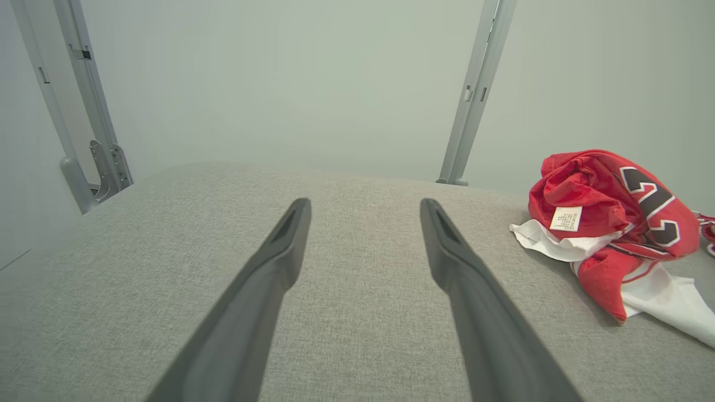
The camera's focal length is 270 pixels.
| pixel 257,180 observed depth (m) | 0.39 |
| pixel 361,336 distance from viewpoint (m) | 0.21 |
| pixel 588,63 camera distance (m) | 0.59 |
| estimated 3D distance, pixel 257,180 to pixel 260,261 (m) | 0.33 |
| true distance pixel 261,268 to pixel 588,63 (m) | 0.81 |
